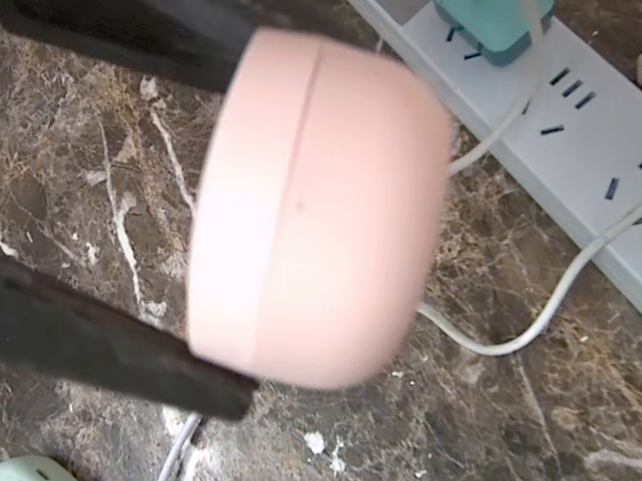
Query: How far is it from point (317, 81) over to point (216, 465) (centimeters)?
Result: 24.1
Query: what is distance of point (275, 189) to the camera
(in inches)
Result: 2.6
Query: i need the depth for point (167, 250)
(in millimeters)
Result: 317
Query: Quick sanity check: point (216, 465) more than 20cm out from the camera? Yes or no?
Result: yes
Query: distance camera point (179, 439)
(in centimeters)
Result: 28.6
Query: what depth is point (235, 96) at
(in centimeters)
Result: 6.9
